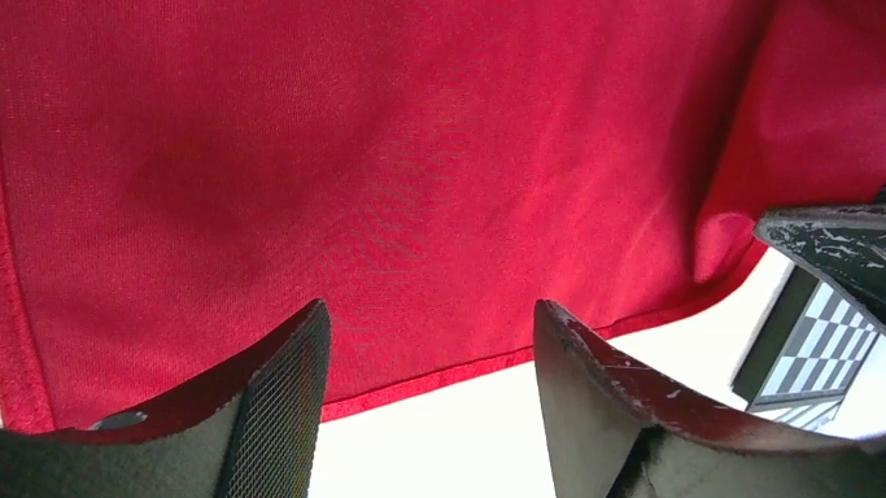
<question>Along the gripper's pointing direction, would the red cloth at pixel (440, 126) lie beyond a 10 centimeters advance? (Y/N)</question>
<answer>N</answer>
